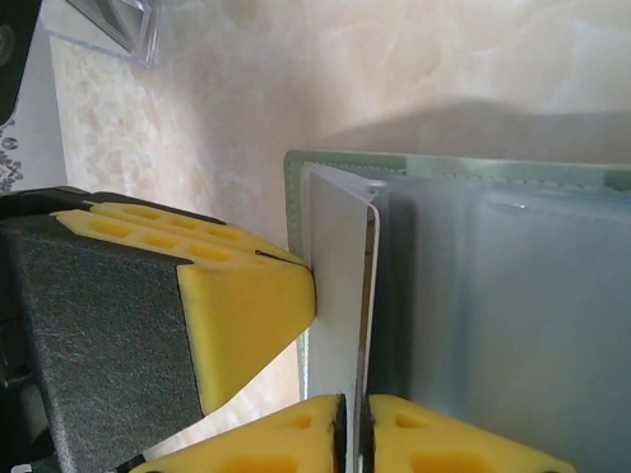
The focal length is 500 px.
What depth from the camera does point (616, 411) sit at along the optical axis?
0.248 ft

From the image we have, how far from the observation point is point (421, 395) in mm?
114

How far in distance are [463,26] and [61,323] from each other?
10.1 cm

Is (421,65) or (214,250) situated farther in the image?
(214,250)

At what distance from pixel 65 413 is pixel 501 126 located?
0.108m

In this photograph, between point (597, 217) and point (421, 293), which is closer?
point (597, 217)

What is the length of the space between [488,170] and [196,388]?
0.254 ft

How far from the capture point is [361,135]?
0.124m

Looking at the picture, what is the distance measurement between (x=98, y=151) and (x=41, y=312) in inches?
12.15

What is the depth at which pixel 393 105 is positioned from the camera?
0.113m

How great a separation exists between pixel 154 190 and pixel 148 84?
0.056 metres

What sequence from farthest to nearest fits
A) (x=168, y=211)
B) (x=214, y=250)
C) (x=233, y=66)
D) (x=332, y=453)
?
(x=233, y=66), (x=168, y=211), (x=214, y=250), (x=332, y=453)

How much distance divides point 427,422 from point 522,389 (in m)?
0.024

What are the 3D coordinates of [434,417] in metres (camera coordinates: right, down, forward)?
(0.019, 0.029, 0.078)

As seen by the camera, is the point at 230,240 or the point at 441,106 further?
the point at 230,240

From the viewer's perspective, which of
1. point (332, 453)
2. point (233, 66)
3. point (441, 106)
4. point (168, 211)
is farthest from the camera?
point (233, 66)

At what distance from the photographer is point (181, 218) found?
5.83 inches

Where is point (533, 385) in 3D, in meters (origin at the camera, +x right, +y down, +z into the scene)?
(0.039, 0.027, 0.088)

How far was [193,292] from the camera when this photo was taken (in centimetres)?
10.8

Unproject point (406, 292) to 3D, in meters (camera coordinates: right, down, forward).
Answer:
(0.021, 0.013, 0.114)

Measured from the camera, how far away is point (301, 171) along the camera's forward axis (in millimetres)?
150

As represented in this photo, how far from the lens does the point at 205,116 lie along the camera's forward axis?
20.5 centimetres

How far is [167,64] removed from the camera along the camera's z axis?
0.760 ft
